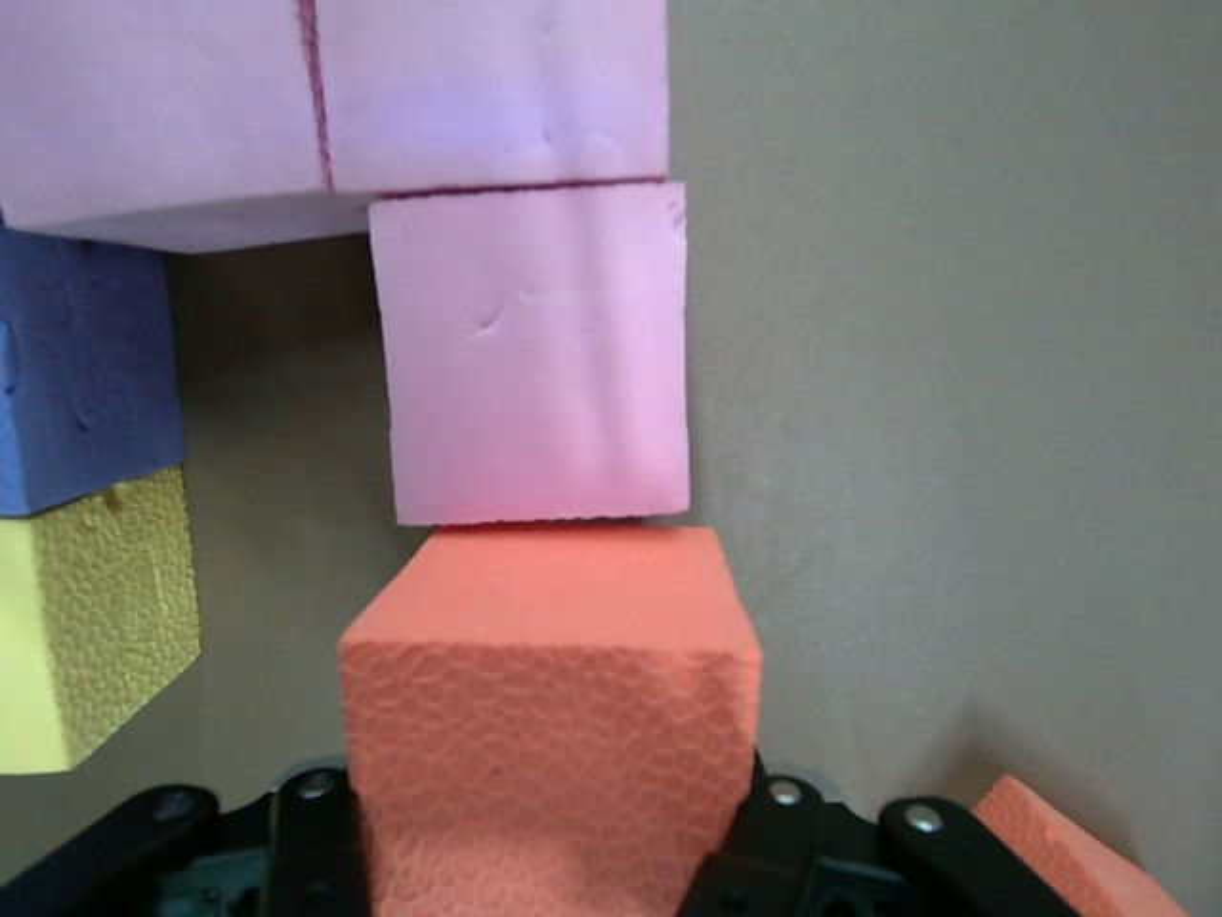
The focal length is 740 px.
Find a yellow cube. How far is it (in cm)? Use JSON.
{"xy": [100, 612], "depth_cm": 17.2}
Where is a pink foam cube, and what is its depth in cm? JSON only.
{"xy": [531, 304], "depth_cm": 13.8}
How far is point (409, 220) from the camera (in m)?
0.135
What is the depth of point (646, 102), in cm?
13.2
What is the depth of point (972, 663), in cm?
21.8
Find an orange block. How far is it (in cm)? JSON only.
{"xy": [554, 679], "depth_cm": 10.5}
